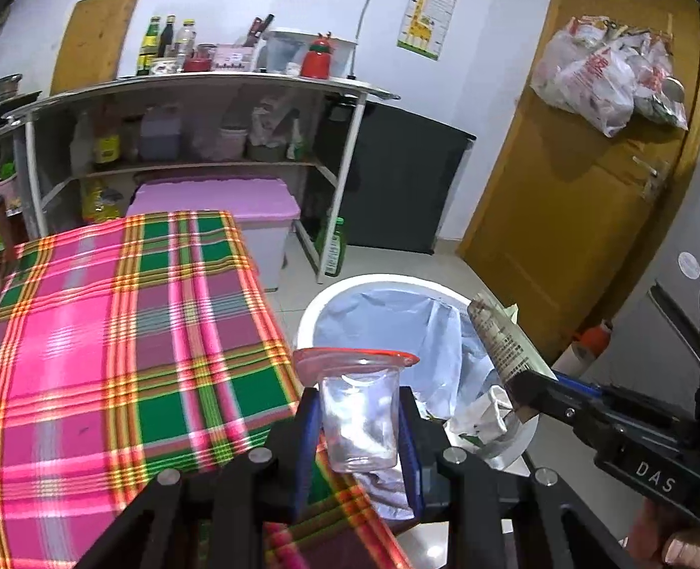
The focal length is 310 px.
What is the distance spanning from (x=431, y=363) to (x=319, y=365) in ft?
1.00

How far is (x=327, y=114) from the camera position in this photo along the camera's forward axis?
44.17 inches

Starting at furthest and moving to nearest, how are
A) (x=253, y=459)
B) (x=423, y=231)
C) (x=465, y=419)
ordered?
(x=423, y=231)
(x=465, y=419)
(x=253, y=459)

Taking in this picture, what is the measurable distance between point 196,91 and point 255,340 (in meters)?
1.14

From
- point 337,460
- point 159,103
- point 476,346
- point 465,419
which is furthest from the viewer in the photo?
point 159,103

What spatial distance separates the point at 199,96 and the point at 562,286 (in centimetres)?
161.8

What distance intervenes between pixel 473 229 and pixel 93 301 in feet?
5.44

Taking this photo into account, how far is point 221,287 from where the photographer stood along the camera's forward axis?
290 millimetres

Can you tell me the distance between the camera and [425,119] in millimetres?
1181

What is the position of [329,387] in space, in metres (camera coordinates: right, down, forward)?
(-0.007, 0.035, 0.101)

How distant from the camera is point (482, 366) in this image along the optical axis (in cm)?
33.1

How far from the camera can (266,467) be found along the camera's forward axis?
0.229 feet

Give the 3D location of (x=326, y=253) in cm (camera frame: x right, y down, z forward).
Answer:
(-8.4, -11.1, 110.4)

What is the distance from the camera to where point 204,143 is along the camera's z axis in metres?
0.94

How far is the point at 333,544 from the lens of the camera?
0.435 ft

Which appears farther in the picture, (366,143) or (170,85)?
(366,143)

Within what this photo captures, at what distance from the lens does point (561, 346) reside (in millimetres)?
1051

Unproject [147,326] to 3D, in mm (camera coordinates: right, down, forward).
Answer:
(-178, 32, 228)

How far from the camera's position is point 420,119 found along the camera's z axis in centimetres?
117.4

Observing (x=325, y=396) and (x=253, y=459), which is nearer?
(x=253, y=459)

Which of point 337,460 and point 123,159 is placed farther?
point 123,159

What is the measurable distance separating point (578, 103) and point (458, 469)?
130.3 centimetres

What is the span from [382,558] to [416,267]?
1388mm
